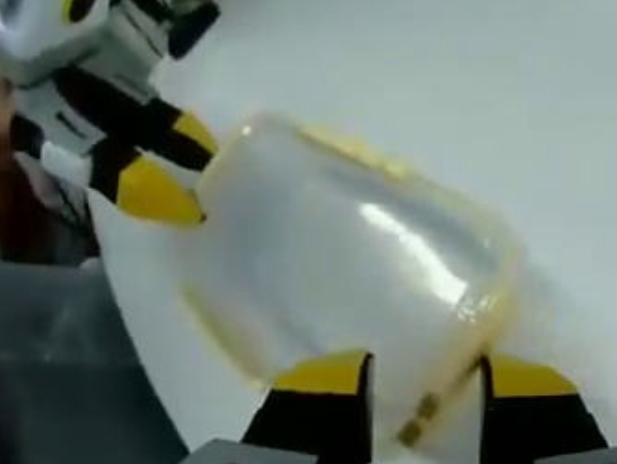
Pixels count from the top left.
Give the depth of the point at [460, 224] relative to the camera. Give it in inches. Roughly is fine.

From the viewpoint of this photo, the point at [460, 224] is 8 inches away.

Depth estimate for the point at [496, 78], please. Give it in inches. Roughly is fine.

The camera's distance to the point at [496, 78] comes out to 9 inches.

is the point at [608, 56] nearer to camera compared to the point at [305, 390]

nope

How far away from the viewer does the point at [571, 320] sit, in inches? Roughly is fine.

The point at [571, 320] lies at roughly 6 inches from the camera.

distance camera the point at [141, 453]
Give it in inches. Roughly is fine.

The camera is separated from the point at [141, 453] by 11 inches.

